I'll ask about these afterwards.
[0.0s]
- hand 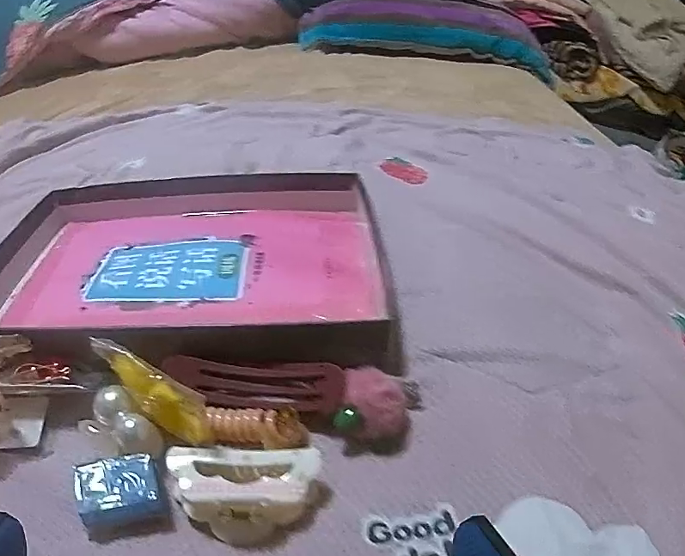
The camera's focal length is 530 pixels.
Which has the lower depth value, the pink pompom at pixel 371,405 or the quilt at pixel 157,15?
pink pompom

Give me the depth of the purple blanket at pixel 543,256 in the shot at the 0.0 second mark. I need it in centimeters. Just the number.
43.8

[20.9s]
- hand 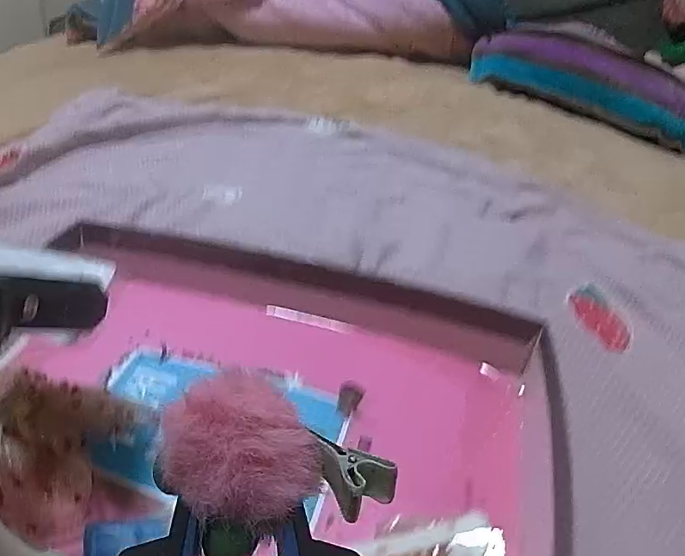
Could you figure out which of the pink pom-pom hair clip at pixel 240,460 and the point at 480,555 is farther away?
point at 480,555

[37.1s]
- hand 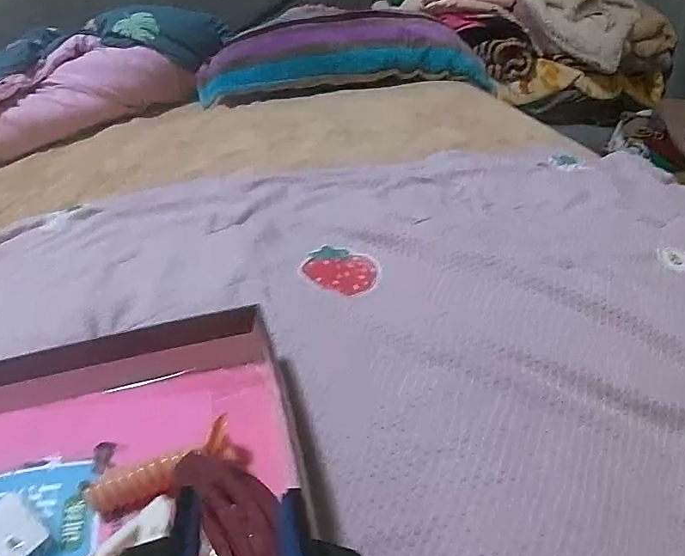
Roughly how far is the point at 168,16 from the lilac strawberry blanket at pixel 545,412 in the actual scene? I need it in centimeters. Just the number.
122.4

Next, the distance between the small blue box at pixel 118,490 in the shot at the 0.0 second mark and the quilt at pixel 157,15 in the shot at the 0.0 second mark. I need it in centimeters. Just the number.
135.9

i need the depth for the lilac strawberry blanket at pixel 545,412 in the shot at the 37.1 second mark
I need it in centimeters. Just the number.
24.9

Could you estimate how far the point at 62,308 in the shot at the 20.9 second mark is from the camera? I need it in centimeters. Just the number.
14.9

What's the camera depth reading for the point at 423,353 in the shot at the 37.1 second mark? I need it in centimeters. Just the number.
29.6

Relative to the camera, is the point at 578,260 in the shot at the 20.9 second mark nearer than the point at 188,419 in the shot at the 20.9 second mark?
No

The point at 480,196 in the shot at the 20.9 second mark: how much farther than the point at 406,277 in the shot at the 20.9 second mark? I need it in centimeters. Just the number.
13.6

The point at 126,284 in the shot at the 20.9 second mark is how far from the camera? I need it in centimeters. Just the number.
32.4

